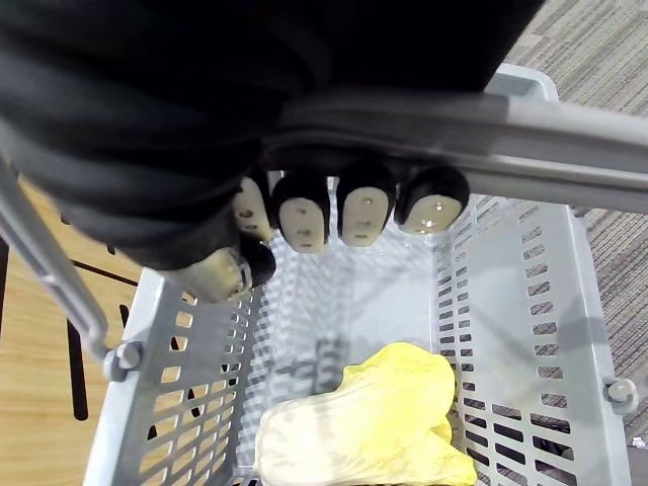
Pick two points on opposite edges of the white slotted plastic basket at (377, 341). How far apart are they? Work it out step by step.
Real span ≈ 24.1 cm
Endpoints: (139, 341), (606, 341)
Span in the image = 606 − 139 = 467 px
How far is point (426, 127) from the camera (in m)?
0.072
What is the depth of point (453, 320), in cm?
30.3
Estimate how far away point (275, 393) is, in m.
0.330
